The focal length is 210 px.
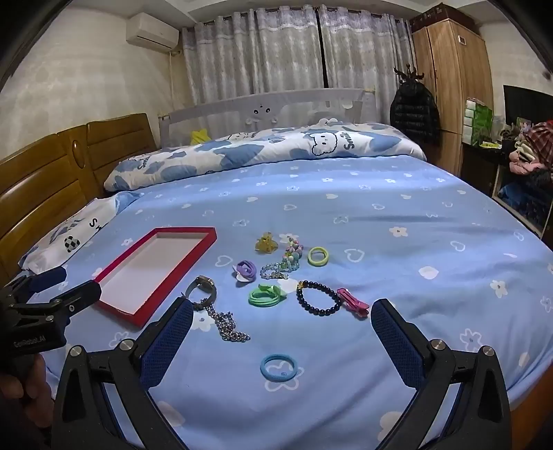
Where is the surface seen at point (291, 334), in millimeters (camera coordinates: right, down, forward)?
(14, 120, 245)

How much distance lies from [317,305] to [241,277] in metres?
0.132

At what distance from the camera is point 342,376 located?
0.178 meters

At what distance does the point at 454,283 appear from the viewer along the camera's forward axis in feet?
0.829

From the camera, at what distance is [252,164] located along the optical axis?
1.061m

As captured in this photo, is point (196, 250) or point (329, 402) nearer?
point (329, 402)

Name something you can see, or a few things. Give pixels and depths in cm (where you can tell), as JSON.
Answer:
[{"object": "pink clip", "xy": [353, 303], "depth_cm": 26.0}, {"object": "blue tie", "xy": [278, 368]}, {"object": "dark bead bracelet", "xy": [318, 298]}, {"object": "yellow-green tie", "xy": [318, 256]}, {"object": "empty red tray", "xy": [151, 270], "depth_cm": 39.8}, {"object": "purple clip", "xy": [245, 270], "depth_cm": 36.2}]

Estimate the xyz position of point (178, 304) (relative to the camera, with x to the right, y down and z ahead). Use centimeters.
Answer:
(-5.2, 3.4, 9.6)

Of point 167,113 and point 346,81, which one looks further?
point 346,81

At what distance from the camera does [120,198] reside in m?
0.809

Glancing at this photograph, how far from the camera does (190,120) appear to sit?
154.1cm

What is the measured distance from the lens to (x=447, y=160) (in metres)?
1.563

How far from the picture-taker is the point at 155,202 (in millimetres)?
793

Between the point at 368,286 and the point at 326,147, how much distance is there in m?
0.950

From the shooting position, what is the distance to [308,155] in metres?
1.067

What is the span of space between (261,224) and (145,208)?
573 millimetres

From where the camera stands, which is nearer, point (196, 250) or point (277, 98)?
point (196, 250)

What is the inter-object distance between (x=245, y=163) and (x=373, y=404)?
1.099m
